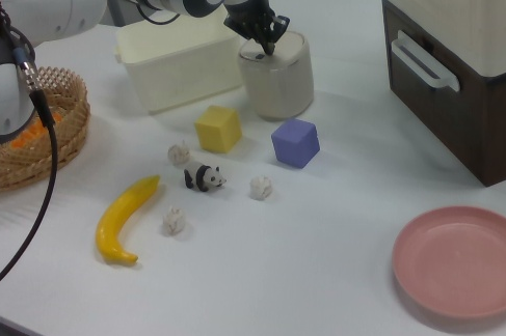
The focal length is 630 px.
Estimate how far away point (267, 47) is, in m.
1.19
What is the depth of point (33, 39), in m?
0.70
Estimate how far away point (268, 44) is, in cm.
118.2
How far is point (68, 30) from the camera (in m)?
0.72
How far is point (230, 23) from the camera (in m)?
1.15
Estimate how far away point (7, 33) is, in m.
0.62
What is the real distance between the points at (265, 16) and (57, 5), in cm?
45.5
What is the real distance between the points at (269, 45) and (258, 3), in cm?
13.3
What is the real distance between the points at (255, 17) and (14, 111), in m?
0.54
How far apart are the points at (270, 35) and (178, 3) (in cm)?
27.4
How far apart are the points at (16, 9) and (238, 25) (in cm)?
54.0
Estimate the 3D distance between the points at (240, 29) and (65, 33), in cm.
46.6
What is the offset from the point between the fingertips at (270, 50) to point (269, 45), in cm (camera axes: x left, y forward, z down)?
0.0, -2.8, -0.8
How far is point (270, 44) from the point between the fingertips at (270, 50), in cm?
3.4
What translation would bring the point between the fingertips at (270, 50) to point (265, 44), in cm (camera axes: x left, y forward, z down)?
0.7, -3.5, -0.9
